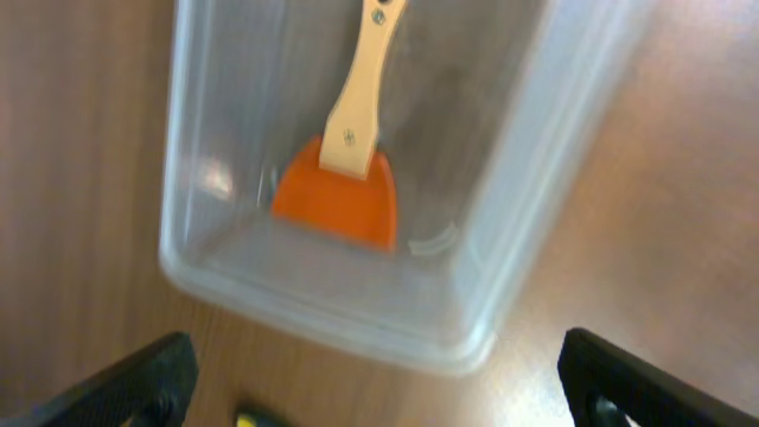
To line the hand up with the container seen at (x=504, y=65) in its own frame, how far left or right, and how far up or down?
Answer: The gripper should go 0.083 metres to the right and 0.049 metres up.
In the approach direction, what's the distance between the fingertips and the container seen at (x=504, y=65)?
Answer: That'd be 0.204 metres.
